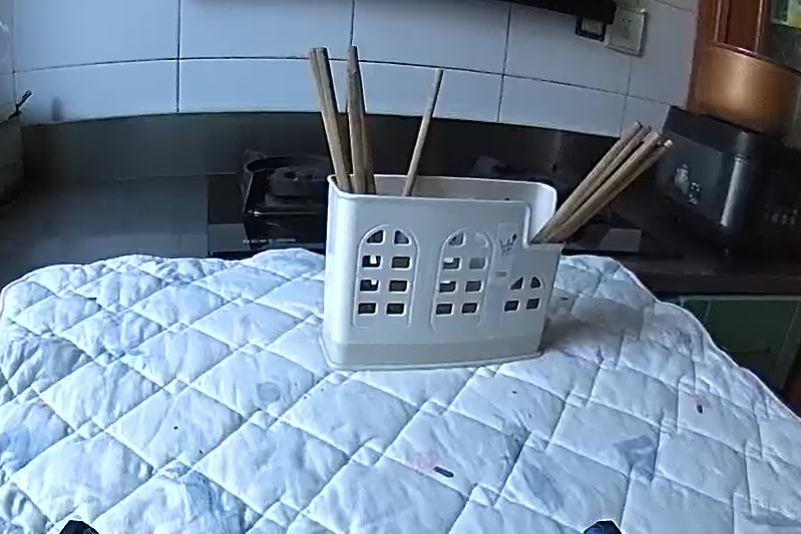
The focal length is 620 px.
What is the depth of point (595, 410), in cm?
45.8
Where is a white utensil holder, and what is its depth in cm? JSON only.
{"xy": [436, 277], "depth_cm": 46.3}
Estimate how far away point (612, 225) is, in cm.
100.0
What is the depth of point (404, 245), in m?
0.45
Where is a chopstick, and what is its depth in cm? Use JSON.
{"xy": [320, 55], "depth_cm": 37.4}
